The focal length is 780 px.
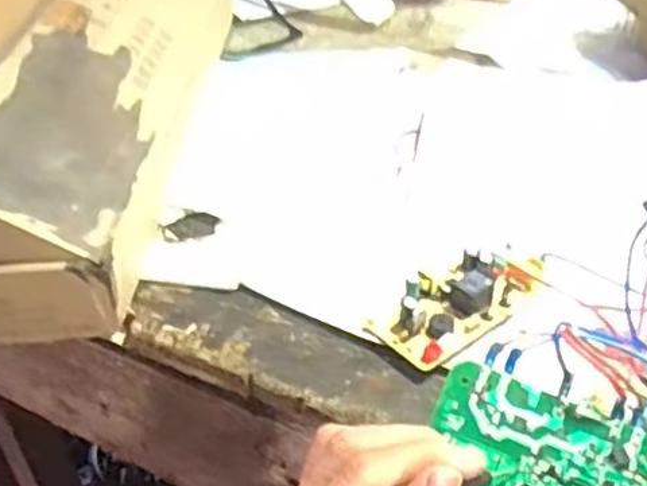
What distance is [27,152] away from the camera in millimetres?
430

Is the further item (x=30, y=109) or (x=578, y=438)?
(x=30, y=109)

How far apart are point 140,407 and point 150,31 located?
0.871ft

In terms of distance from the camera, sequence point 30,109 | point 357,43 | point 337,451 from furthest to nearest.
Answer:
1. point 357,43
2. point 30,109
3. point 337,451

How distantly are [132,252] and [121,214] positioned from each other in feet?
0.09

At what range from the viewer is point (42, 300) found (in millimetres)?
407

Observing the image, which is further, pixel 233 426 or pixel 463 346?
pixel 233 426

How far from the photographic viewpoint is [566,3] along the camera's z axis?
27.45 inches

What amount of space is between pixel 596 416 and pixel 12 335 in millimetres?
301

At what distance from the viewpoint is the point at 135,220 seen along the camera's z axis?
1.517 ft

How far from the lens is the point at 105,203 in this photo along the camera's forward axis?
17.13 inches

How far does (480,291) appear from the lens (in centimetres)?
41.2

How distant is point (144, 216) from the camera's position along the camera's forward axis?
18.93 inches

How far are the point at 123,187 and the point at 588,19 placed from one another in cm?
44.3

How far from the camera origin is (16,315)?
0.42 m

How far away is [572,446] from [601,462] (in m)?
0.01

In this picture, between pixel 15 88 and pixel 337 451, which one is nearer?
pixel 337 451

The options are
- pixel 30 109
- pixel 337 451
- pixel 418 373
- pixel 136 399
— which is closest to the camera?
pixel 337 451

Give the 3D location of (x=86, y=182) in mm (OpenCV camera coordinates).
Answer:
(-131, -34, 443)

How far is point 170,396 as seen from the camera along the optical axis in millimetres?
516

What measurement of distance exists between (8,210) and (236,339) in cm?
13.0

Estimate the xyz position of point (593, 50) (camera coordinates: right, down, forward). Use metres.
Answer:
(0.225, -0.161, 0.644)

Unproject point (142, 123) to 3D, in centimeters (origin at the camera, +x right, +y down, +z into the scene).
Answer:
(-11.3, -7.5, 49.8)
